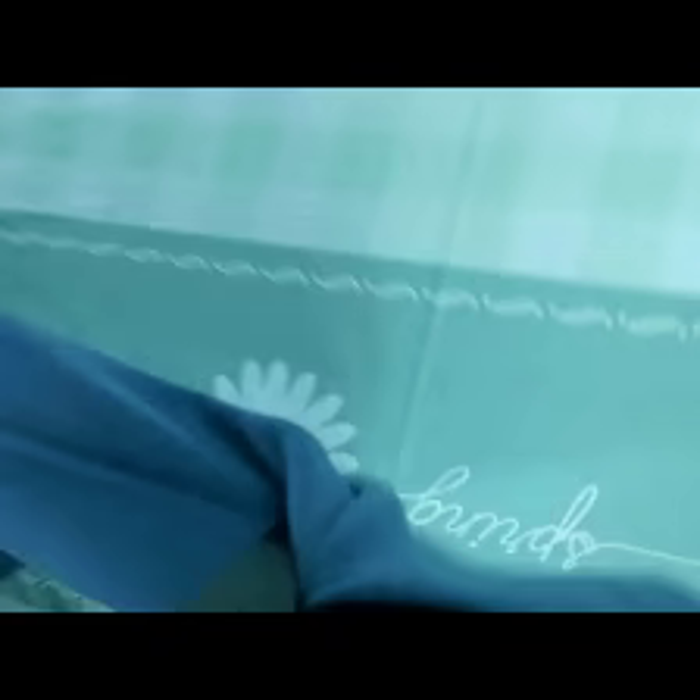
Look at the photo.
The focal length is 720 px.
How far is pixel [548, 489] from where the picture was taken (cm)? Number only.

37.5

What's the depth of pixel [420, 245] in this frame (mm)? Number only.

425

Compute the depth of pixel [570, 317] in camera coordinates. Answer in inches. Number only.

15.2

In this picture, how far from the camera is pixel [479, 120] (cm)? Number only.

42.7

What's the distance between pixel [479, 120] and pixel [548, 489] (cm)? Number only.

22.0

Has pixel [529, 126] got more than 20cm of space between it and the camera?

yes

